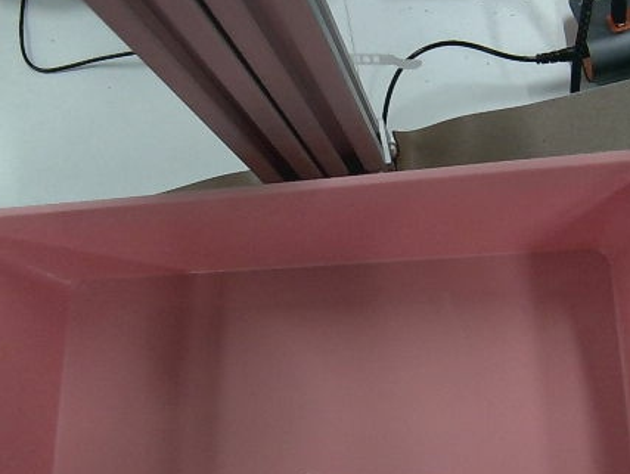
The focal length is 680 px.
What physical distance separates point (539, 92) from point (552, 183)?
23.8 centimetres

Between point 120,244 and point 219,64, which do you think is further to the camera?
point 120,244

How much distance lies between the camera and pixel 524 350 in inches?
12.96

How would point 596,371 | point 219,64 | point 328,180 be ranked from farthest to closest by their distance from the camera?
1. point 596,371
2. point 328,180
3. point 219,64

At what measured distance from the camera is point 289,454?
0.346m

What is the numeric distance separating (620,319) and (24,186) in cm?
47.2

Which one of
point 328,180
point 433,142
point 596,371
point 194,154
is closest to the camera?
point 328,180

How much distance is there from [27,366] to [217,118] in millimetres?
190

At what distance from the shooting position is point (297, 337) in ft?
1.189

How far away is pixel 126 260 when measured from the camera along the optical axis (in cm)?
37.3

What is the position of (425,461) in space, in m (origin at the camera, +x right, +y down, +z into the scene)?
(0.053, 0.108, 0.328)

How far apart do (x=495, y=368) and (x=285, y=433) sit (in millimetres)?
111

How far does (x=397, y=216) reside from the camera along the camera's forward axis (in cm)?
30.0

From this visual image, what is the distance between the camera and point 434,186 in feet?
0.878

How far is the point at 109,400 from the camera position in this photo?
15.07 inches

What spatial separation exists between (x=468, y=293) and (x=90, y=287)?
218mm

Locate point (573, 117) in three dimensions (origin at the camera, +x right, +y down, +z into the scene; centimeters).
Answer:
(13.6, -6.3, 35.5)

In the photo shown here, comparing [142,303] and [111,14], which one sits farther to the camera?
[142,303]

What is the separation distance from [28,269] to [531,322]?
266 mm

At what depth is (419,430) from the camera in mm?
332

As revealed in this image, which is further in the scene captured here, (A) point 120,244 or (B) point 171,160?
(B) point 171,160

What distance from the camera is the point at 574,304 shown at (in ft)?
1.078

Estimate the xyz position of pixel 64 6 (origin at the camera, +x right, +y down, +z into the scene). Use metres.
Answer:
(-0.225, -0.207, 0.619)
